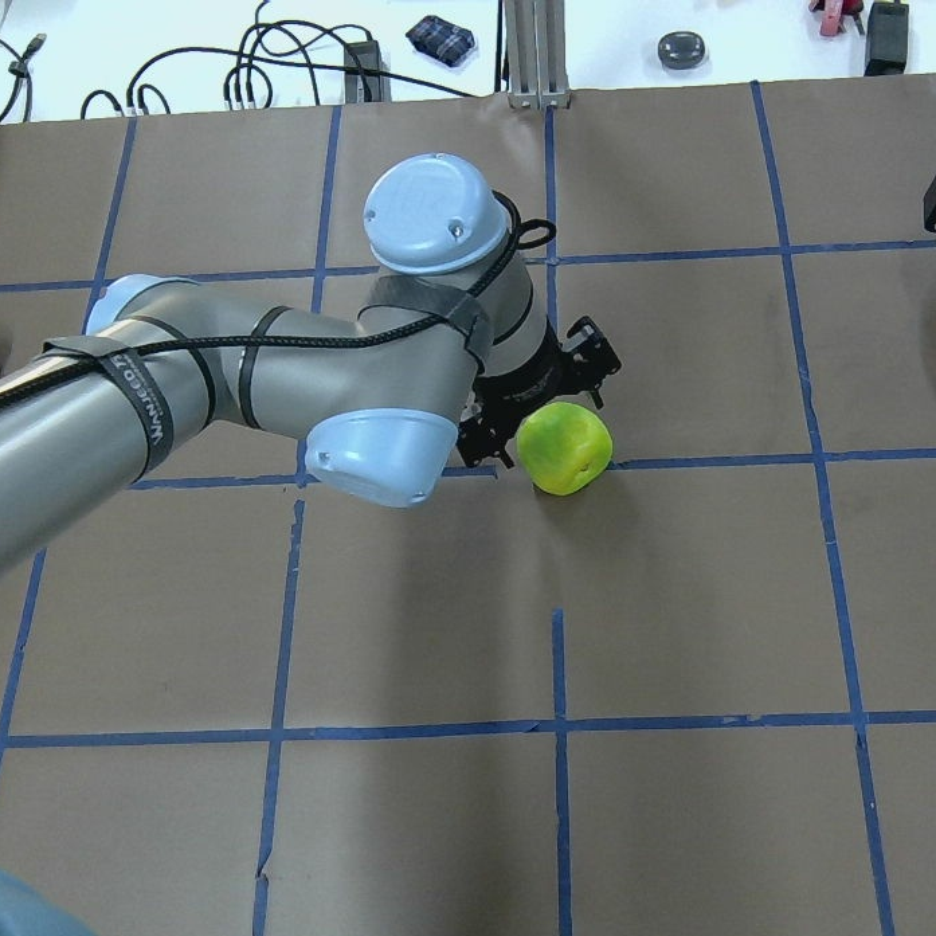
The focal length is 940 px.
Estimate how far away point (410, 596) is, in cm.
83.7
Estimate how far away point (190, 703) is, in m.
0.808
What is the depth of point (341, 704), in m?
0.801
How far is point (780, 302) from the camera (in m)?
0.945
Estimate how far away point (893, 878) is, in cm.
72.4
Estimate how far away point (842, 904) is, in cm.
71.7
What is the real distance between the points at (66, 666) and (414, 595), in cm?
31.3
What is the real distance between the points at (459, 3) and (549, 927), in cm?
113.2
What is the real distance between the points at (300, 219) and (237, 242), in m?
0.072
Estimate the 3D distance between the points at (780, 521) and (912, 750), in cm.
21.9
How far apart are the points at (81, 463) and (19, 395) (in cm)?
3.9
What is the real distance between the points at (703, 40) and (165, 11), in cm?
73.3
